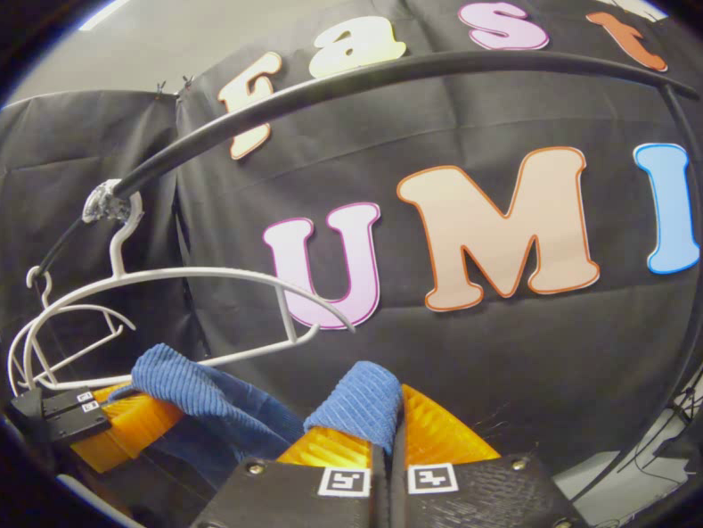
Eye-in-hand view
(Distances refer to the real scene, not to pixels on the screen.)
What distance is there between point 361,410 and point 386,137? Roughly is fine.
0.56 metres

How much is the distance from point 333,290 to point 559,367? Roughly is fine.
0.52 metres

Checking: how far is point 361,410 from my camera right now? Roughly is fine.
0.10 metres

point 162,205 vs point 386,137, which is further away
Point 162,205

